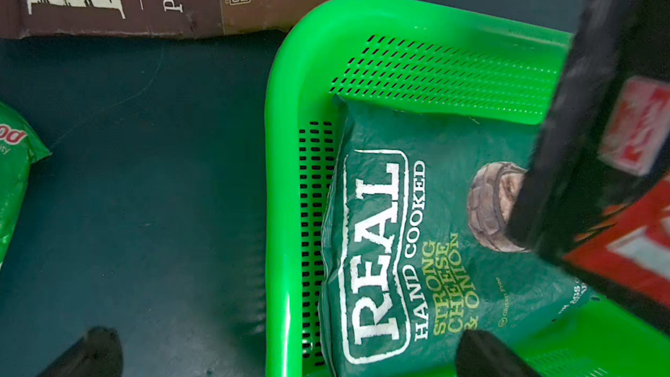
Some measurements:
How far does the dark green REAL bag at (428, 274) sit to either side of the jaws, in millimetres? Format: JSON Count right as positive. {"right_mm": 103}
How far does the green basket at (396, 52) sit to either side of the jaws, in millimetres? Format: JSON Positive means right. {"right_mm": 68}
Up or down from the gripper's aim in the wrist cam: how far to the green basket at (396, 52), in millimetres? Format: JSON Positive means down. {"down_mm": -36}
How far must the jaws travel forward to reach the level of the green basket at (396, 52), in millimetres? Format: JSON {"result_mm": 167}
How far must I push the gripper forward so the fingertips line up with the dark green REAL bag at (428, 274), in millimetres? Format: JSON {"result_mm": 135}
